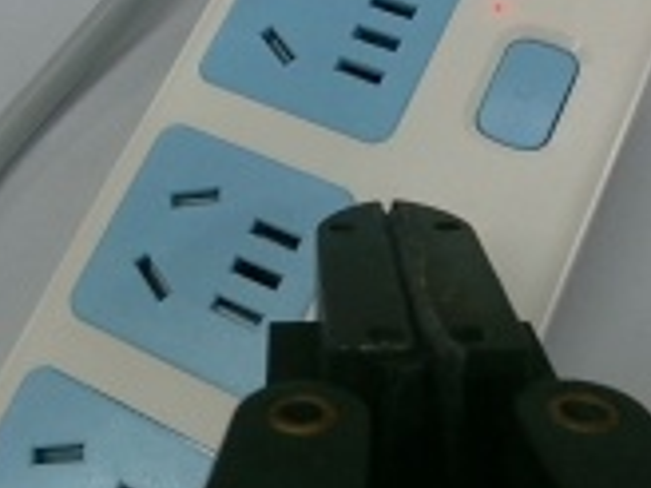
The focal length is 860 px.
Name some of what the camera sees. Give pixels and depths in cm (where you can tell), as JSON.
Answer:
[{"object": "small red light", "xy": [502, 5], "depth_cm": 13.5}, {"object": "cream power strip", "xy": [609, 113], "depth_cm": 12.8}, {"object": "blue rocker switch", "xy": [521, 93], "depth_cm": 13.1}, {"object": "grey cable", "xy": [1, 164]}]

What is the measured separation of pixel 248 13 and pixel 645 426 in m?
0.097

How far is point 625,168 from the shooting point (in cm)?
15.6

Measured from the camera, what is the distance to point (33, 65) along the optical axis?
180 millimetres

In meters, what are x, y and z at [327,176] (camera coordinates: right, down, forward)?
(0.000, -0.010, 0.130)

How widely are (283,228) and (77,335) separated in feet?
0.113

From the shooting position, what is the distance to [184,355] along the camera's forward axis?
0.409ft

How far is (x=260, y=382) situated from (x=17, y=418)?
0.036m

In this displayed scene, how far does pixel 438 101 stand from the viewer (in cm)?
13.2

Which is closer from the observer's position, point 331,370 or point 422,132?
point 331,370

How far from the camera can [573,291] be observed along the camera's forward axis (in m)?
0.150

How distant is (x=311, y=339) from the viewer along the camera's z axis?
89 mm

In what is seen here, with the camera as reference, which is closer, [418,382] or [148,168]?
[418,382]

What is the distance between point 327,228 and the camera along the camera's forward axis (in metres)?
0.098

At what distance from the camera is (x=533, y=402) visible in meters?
0.073

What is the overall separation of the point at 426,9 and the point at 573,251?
0.149 ft

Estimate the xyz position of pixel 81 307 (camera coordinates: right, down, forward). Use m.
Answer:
(-0.037, 0.009, 0.129)

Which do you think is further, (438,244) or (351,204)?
(351,204)
